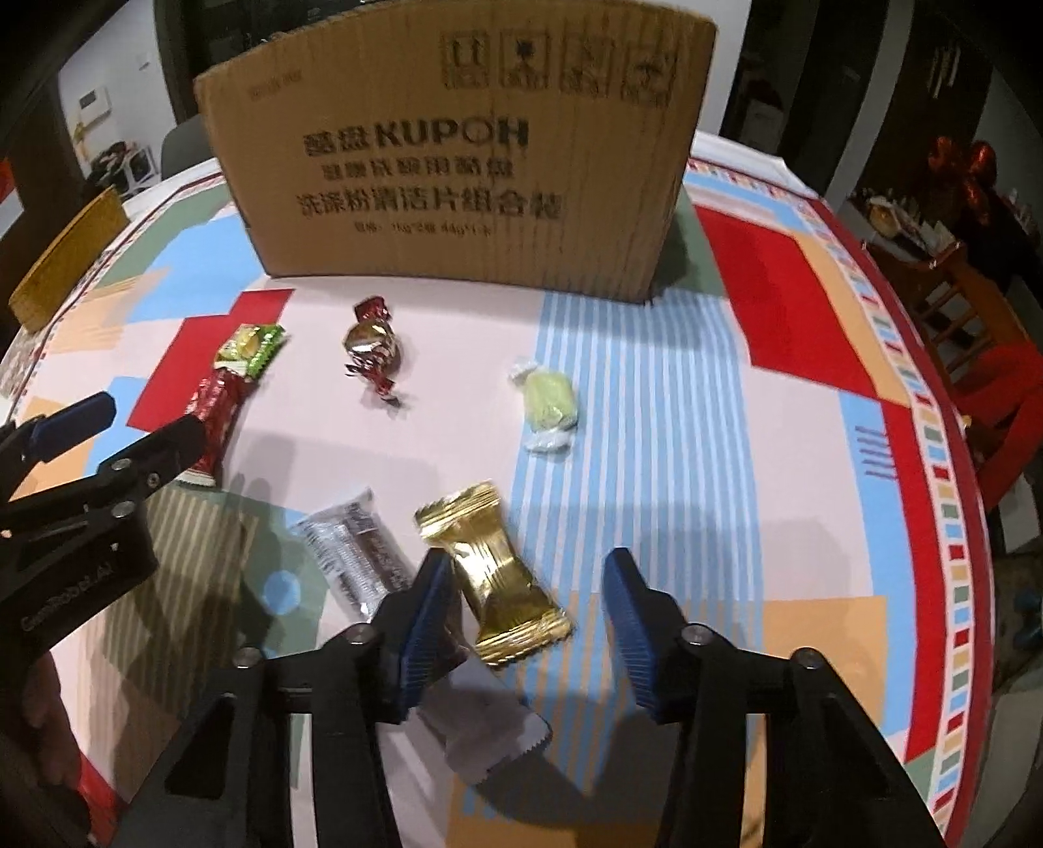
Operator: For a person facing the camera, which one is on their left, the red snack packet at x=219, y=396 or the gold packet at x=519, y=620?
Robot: the gold packet
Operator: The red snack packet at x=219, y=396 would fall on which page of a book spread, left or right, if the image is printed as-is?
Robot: left
